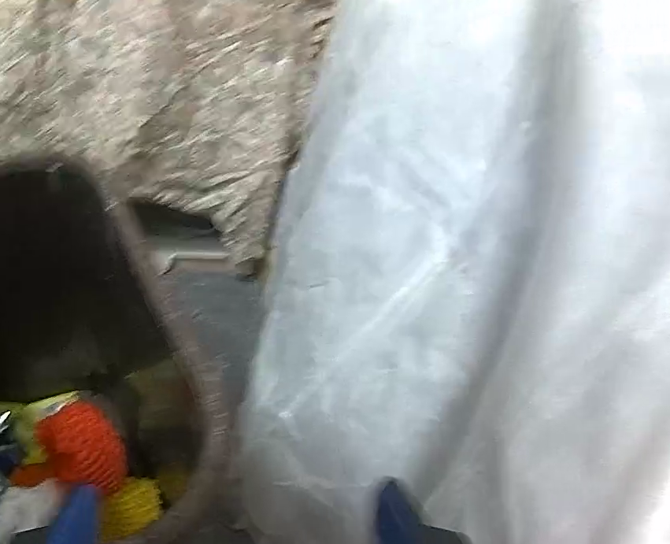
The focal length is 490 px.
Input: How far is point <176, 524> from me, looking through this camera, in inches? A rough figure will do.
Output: 6 inches
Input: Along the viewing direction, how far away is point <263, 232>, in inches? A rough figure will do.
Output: 34 inches
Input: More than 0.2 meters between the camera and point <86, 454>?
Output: Yes
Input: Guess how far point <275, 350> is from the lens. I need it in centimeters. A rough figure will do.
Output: 50 centimeters
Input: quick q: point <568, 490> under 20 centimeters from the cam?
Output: Yes
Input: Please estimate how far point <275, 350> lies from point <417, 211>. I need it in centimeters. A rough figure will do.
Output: 23 centimeters
